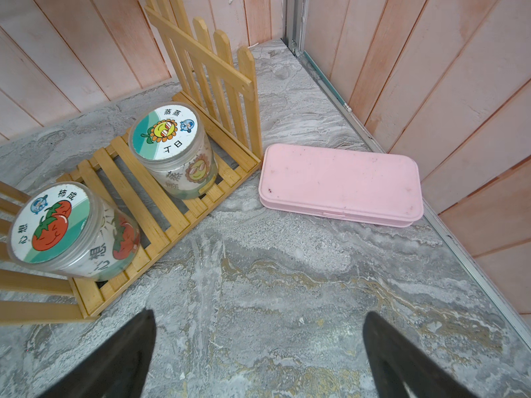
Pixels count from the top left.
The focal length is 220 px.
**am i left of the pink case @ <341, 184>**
yes

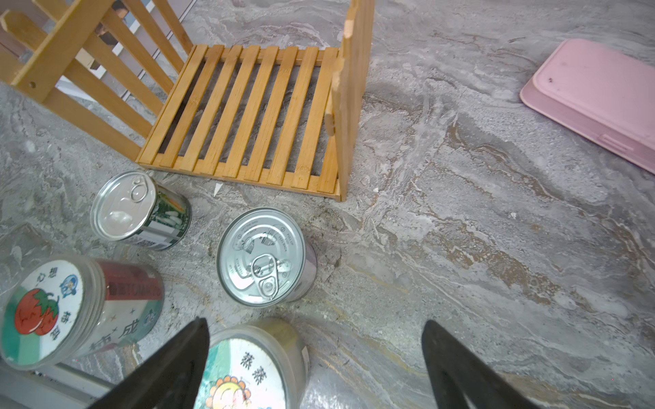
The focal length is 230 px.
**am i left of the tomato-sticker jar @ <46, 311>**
no

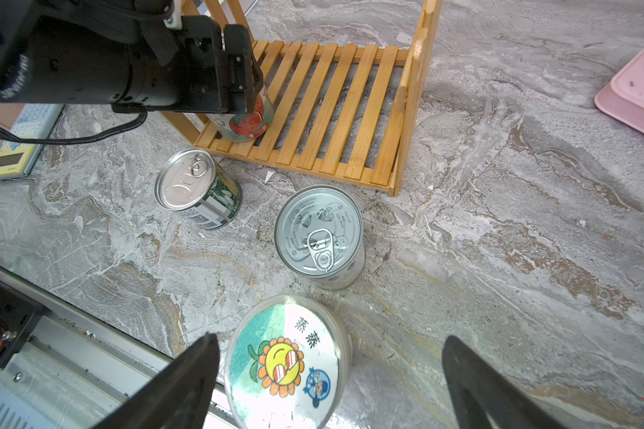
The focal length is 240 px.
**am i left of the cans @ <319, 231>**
no

